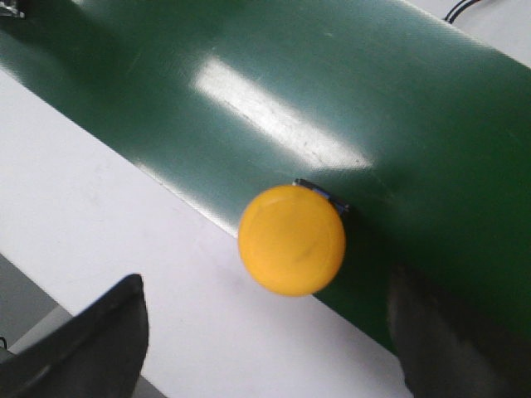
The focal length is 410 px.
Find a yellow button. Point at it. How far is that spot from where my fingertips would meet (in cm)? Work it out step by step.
Where the fingertips would meet: pixel (273, 301), depth ≈ 11.7 cm
Yellow button: pixel (292, 232), depth ≈ 13.3 cm
Ahead = object depth − fingertip depth = 13.3 − 11.7 = 1.6 cm
Right of the fingertips ≈ 0.7 cm
Down from the fingertips ≈ -1.8 cm
Total distance = √(ahead² + right² + down²) = √(1.6² + 0.7² + (-1.8)²) = 2.5 cm
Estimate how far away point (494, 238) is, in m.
0.195
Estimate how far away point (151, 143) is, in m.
0.234
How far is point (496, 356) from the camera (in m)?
0.070
